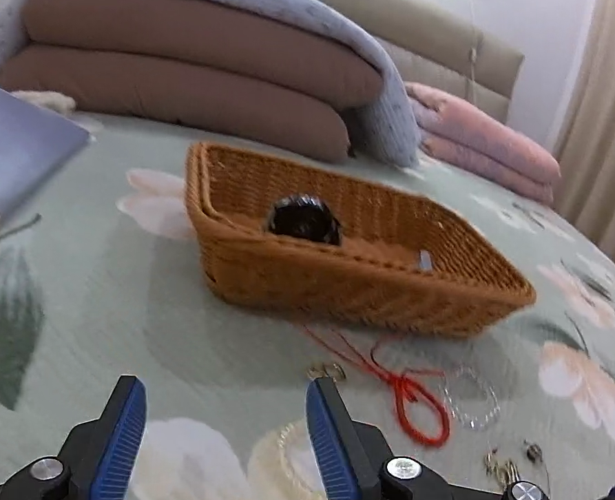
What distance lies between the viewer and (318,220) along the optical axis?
0.318 metres

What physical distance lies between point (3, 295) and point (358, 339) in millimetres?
235

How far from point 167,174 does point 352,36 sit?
17.65 inches

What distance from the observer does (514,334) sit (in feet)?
1.296

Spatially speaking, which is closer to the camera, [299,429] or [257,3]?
[299,429]

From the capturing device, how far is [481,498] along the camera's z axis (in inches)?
2.80

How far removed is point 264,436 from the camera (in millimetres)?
195

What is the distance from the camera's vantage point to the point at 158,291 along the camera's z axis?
26.6cm

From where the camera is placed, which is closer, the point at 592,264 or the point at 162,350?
the point at 162,350

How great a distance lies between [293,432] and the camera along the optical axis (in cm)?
20.4

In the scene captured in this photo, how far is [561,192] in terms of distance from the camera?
208.1 cm

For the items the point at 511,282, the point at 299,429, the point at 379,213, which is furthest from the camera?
the point at 379,213

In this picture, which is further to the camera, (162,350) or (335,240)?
(335,240)

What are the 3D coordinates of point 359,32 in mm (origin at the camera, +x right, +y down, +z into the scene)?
(106, -386, 689)

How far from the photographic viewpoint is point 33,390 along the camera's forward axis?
0.535ft

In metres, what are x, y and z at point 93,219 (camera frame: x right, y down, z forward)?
(-0.173, -0.027, 0.316)

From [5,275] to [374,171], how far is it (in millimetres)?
693

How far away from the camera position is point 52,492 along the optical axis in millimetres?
59

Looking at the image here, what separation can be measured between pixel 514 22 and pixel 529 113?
527 millimetres

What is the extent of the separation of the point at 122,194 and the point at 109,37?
37.2 centimetres

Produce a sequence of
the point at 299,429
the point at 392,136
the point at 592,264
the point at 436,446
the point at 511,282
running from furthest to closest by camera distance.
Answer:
the point at 592,264
the point at 392,136
the point at 511,282
the point at 436,446
the point at 299,429

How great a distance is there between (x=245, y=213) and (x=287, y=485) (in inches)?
10.41

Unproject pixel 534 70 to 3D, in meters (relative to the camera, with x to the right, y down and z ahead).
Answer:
(1.332, -1.015, 2.029)
